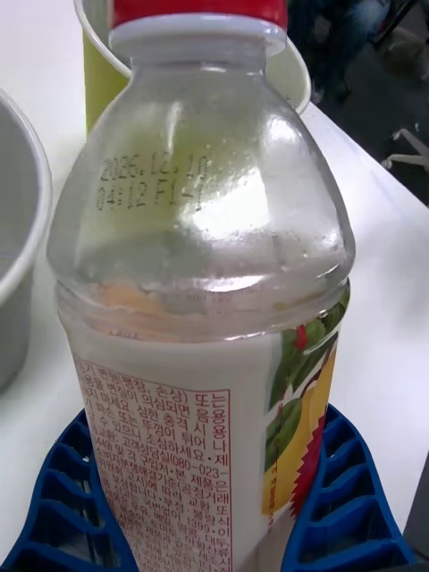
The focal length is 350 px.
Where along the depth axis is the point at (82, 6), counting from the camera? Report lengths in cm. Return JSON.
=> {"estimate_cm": 25.2}
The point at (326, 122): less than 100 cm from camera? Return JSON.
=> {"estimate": true}
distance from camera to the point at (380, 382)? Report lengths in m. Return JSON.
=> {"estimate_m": 0.483}
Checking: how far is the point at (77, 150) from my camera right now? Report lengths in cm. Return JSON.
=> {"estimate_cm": 47.6}
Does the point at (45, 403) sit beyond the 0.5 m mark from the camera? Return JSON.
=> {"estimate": false}
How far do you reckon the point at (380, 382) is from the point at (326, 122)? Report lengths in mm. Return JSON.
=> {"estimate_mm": 543}
